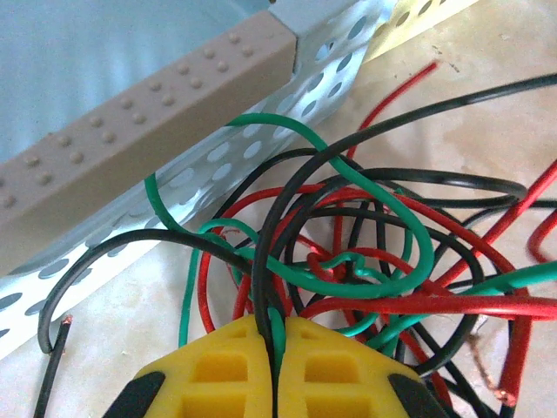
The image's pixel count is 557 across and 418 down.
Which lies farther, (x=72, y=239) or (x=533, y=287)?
(x=533, y=287)

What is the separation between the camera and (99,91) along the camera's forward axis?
164 millimetres

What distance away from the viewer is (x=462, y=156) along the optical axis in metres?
0.160

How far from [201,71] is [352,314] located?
9.2cm

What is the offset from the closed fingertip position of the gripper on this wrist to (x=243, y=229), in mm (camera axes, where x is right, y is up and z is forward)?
(-11, 28, 23)

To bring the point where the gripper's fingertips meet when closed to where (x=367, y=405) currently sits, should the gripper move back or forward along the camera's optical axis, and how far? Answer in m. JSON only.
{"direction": "back", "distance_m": 0.037}

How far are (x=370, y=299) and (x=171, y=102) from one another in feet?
0.194

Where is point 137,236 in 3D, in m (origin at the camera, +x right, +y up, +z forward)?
(-0.037, -0.007, 0.093)

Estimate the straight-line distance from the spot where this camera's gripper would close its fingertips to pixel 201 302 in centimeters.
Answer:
4.3

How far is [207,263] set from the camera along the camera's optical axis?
0.128 metres

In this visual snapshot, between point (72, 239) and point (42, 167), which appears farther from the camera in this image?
point (72, 239)

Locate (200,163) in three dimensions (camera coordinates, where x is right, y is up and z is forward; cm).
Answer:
(-2.2, 1.5, 10.6)

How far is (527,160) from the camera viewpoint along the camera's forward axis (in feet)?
0.523

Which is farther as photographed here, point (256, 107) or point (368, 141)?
point (368, 141)

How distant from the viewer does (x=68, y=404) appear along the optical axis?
119mm

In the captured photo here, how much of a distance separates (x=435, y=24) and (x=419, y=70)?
0.036 metres

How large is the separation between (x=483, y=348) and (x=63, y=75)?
22.1 cm

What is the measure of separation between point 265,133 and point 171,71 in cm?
5.9

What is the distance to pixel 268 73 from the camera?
75 millimetres

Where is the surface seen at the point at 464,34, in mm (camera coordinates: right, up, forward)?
(107, 99, 188)

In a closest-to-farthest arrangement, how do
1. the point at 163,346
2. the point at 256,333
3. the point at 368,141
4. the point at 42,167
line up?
the point at 42,167, the point at 256,333, the point at 163,346, the point at 368,141

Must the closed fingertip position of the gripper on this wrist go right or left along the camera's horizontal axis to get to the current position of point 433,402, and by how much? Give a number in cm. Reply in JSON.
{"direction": "right", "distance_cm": 2.5}

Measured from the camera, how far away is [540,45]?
187 millimetres

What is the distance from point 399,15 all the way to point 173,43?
112mm

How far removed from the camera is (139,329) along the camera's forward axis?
12.8cm

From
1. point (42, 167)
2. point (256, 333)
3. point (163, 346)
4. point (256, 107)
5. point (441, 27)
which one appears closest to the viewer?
point (42, 167)

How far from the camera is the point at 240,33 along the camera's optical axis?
7.2 centimetres
